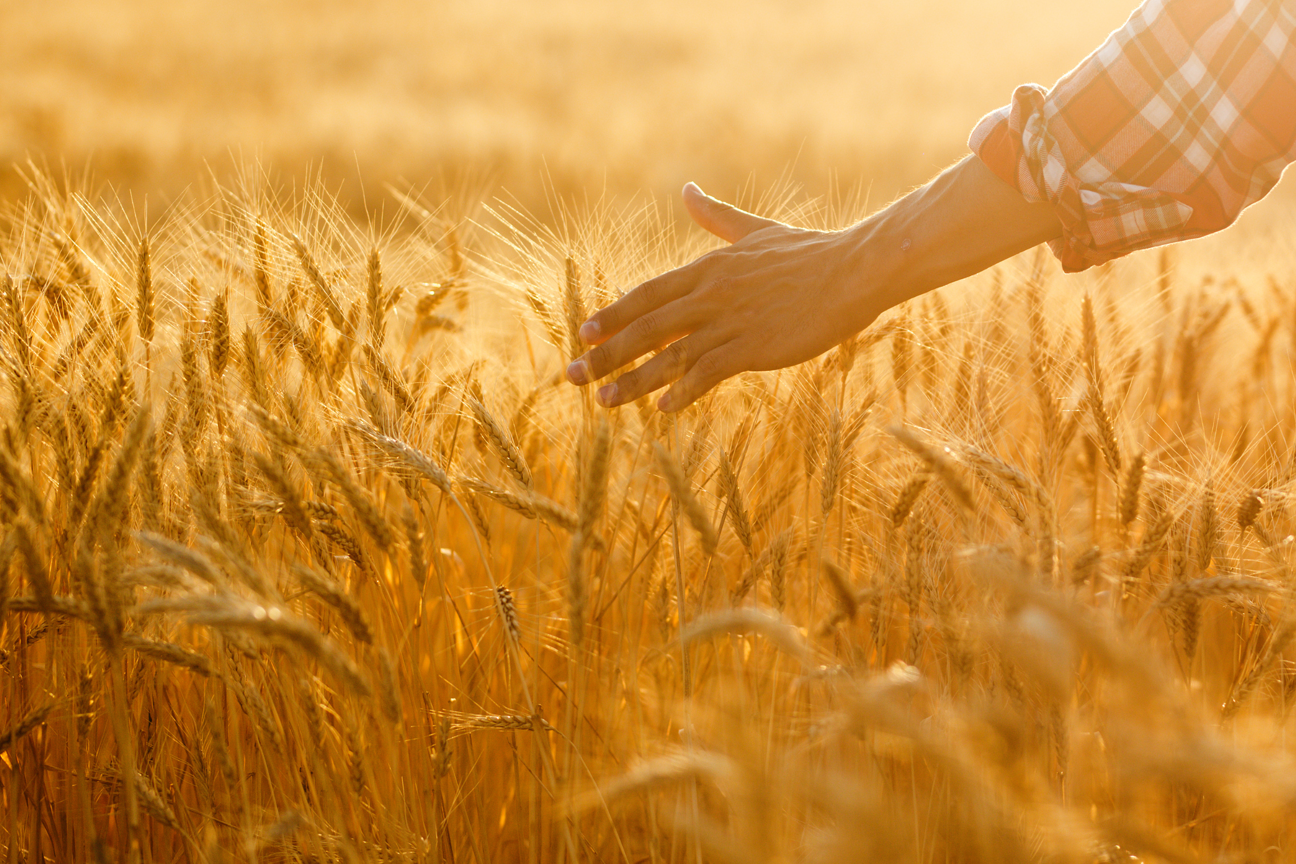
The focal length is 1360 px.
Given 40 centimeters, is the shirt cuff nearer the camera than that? No
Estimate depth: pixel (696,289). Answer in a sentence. The distance from the camera to pixel (696,289) is 89.6 centimeters.
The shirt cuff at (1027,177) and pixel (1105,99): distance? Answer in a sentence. As the crow flies, the shirt cuff at (1027,177) to pixel (1105,99) is 6.6 centimeters.
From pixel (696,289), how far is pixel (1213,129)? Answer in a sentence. The estimated distance from pixel (1213,129) to pixel (696,289) is 34.0 centimeters.
